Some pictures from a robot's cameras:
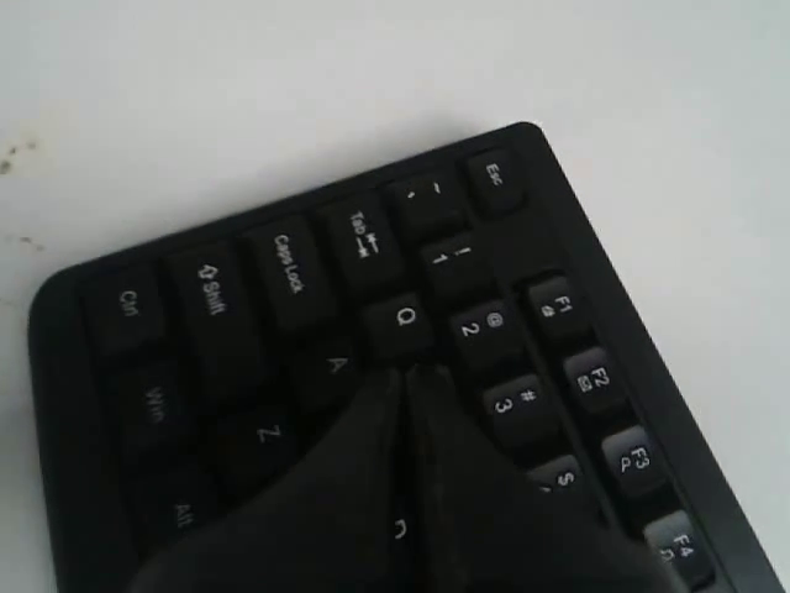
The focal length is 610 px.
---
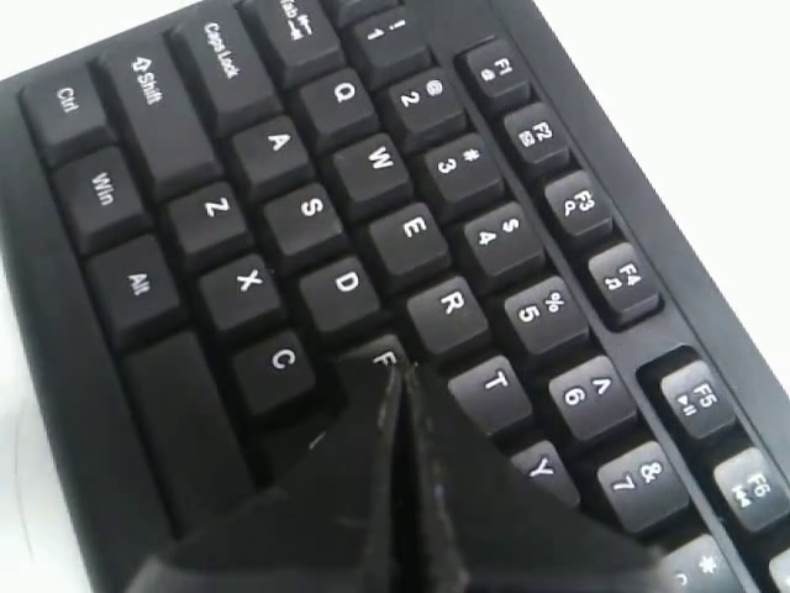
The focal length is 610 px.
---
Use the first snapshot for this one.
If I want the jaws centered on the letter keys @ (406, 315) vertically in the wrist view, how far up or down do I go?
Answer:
13 mm up.
